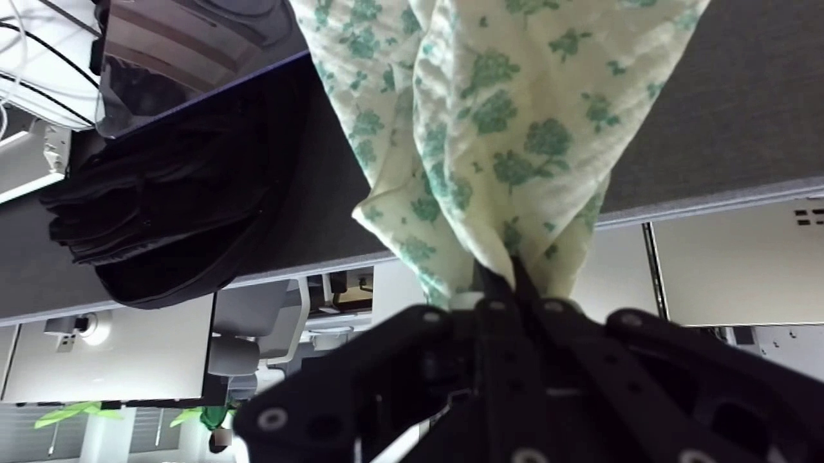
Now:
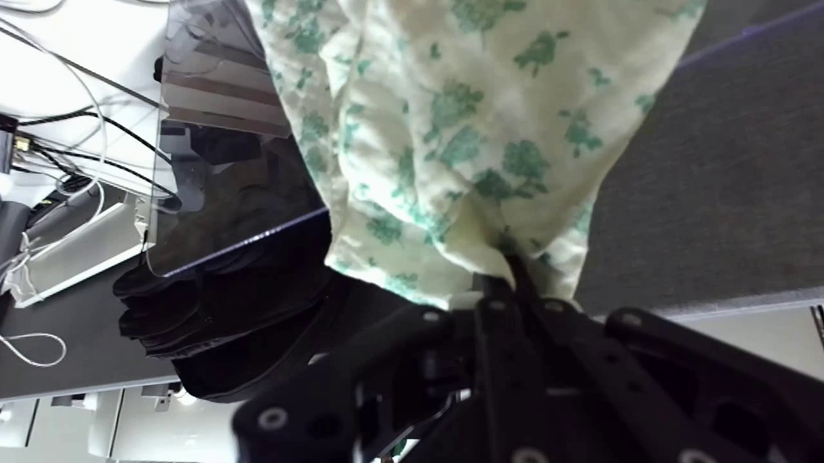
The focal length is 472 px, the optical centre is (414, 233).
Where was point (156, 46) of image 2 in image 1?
out of view
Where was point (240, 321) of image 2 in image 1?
[178, 224]
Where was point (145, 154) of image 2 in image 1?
[68, 77]
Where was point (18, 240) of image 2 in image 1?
out of view
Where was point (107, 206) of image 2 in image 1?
[9, 133]
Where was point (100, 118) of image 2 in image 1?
[22, 32]
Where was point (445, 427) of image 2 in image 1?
on the gripper
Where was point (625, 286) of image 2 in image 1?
hidden
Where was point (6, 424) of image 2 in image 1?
out of view
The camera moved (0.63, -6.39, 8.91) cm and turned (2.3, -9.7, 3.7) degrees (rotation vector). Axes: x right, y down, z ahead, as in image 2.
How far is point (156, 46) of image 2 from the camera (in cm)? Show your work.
Match in image 1: out of view, so can't triangulate
Depth: about 65.0 cm
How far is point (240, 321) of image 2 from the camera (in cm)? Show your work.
Match in image 1: (178, 224)
Lens distortion: small
With the camera's turn undone = (178, 224) rotated by (-2.3, 9.7, -3.7) degrees = (271, 255)
Disparity in y = 255 - 321 = -66 px
Pixels from centre = 255 - 233 = 22 px
Depth = (focal length * move down - pixels from centre * move ahead) / disparity = (472 * (-6.39) - 22 * 8.91) / (-66) = (-3016.08 - 196.02) / (-66) = -3212.1 / (-66) = 48.7 cm
